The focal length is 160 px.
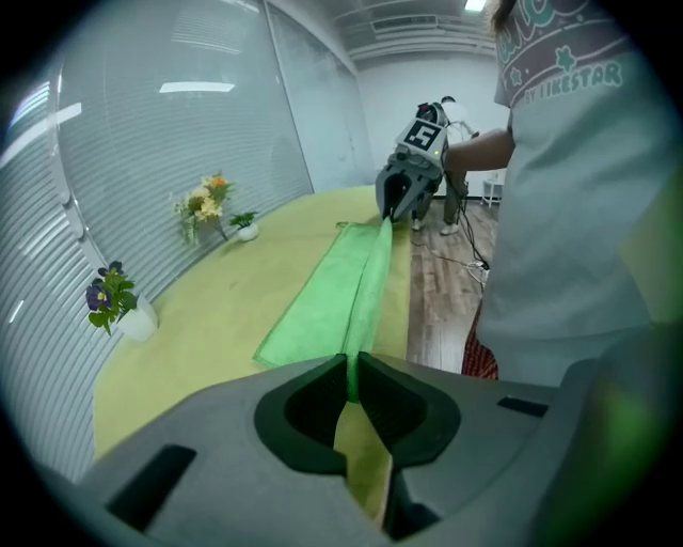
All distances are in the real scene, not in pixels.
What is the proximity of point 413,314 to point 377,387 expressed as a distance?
106.4cm

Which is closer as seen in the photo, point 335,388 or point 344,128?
point 335,388

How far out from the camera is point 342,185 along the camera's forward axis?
139.5 centimetres

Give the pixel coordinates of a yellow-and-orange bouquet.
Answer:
[205, 204]

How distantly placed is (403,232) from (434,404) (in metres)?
0.264

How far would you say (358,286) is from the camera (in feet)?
0.550

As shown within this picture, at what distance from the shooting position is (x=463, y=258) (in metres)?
1.344

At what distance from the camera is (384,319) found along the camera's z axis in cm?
14.4

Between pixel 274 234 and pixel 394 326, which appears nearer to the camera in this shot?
pixel 394 326

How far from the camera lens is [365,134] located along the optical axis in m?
2.003

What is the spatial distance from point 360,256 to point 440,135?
248 millimetres

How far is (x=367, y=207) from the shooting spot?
427 millimetres

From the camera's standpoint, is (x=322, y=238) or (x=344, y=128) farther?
(x=344, y=128)

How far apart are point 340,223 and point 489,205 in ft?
10.914

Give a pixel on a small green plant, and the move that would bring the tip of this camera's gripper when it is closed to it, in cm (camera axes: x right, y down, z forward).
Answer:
[243, 225], offset (-29.3, -18.6, 28.6)

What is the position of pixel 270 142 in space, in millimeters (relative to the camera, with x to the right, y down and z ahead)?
(-367, -638, 614)

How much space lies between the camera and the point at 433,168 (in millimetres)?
232

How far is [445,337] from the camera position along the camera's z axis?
2.759 ft

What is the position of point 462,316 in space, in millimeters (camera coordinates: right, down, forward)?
(767, 287, 906)
